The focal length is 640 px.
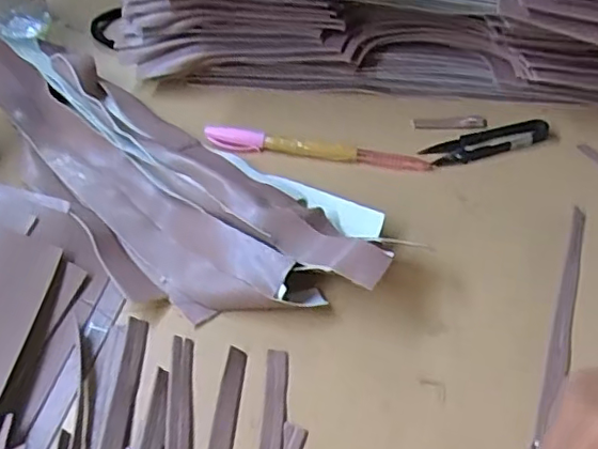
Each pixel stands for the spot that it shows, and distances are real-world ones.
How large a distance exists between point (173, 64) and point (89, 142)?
93 millimetres

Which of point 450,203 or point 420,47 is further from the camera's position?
point 420,47

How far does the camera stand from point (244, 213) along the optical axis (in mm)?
392

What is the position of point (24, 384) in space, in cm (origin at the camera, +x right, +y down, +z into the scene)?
(-13.9, 8.1, 33.5)

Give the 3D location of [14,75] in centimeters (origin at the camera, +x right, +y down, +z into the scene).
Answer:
(-22.0, -11.5, 51.2)

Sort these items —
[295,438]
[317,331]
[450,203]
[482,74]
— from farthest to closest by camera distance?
1. [482,74]
2. [450,203]
3. [317,331]
4. [295,438]

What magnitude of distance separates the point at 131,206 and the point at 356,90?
0.198 meters

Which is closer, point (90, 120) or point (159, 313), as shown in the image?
point (159, 313)

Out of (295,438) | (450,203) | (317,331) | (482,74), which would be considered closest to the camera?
(295,438)

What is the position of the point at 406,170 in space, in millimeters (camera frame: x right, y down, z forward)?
(75, -38, 446)

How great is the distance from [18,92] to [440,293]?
0.353 meters

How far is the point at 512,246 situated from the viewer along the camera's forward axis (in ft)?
1.335

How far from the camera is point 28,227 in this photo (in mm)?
388

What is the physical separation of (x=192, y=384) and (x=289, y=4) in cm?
29.0

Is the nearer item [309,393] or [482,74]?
[309,393]

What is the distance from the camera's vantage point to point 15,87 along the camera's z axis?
508mm

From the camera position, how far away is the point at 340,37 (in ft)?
1.608

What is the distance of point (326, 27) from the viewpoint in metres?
0.487

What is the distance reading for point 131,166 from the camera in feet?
1.456

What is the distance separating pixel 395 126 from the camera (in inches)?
19.54

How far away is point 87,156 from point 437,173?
0.812ft

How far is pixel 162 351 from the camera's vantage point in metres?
0.354

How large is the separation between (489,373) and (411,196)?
0.136 m
